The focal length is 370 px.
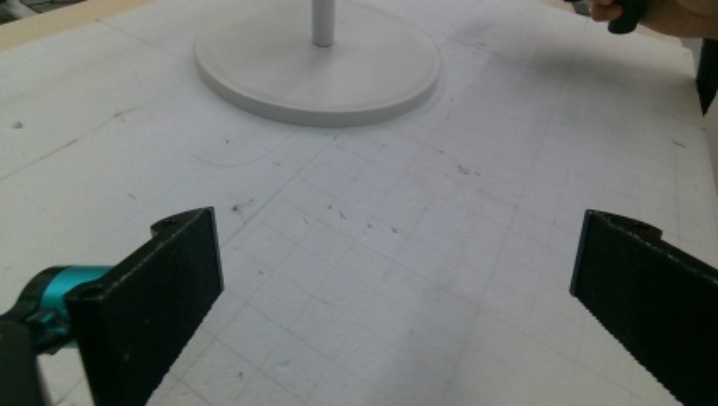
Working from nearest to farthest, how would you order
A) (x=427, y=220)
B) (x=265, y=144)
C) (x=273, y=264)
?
(x=273, y=264), (x=427, y=220), (x=265, y=144)

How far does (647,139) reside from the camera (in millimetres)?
298

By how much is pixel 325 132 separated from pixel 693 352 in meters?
0.22

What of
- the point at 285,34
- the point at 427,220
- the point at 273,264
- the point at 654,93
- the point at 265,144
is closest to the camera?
the point at 273,264

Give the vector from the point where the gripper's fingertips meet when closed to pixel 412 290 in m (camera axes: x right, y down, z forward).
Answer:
(0.016, 0.037, 0.068)

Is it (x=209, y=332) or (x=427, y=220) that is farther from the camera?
(x=427, y=220)

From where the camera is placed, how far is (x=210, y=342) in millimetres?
153

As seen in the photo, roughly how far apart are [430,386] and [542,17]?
18.60 inches

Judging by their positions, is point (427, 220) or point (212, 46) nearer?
point (427, 220)

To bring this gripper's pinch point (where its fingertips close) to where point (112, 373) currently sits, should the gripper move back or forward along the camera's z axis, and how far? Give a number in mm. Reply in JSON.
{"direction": "back", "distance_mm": 55}

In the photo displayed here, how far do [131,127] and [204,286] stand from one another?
20.2 centimetres

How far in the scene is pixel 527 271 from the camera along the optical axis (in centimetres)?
19.6

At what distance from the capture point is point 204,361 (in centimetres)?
14.7

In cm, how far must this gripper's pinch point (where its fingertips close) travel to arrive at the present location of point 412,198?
11.3

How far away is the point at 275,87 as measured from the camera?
0.868 ft

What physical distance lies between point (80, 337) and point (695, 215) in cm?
32.7

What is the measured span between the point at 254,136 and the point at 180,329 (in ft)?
0.61

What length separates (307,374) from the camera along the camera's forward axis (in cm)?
14.9

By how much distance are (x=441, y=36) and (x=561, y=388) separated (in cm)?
34.0

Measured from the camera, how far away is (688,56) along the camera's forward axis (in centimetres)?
42.3

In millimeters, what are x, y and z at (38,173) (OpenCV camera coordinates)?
(-178, -16, 202)

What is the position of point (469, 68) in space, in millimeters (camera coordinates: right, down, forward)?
(106, -125, 343)

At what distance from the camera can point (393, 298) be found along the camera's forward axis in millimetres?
177

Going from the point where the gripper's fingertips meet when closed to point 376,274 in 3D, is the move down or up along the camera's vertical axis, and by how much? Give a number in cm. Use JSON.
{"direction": "down", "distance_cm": 3.0}

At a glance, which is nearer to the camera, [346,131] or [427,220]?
[427,220]

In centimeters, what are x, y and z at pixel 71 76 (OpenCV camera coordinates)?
(-20.9, -9.2, 26.6)

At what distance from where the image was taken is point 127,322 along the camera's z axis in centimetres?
6.0
